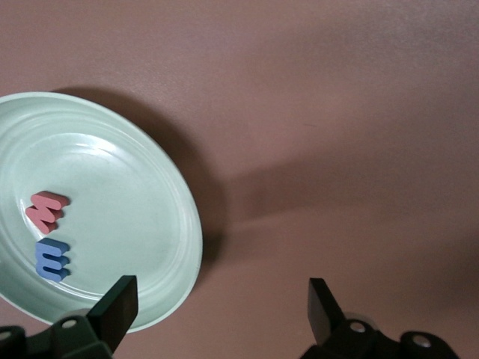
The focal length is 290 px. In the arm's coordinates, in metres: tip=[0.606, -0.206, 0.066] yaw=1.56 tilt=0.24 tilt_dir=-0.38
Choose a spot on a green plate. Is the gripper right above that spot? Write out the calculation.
Green plate: at (130, 221)
Going straight down, the gripper lands at: (236, 233)
Gap right in the picture ≈ -0.084 m
Gap up in the picture ≈ 0.011 m
Picture right, in the arm's axes = (cos(yaw), sin(yaw)) = (cos(1.56), sin(1.56)) = (0.011, 1.000)
Picture up, in the arm's axes = (-sin(yaw), cos(yaw)) = (-1.000, 0.011)
Move = gap right × picture right + gap up × picture up = -0.084 × (0.011, 1.000) + 0.011 × (-1.000, 0.011) = (-0.012, -0.084) m
Target = tip + move = (0.606, -0.206) + (-0.012, -0.084) = (0.594, -0.290) m
Distance to move = √((-0.012)² + (-0.084)²) = 0.085 m
Lined up (within 0.02 m)? 0.085 ≥ 0.02, so no
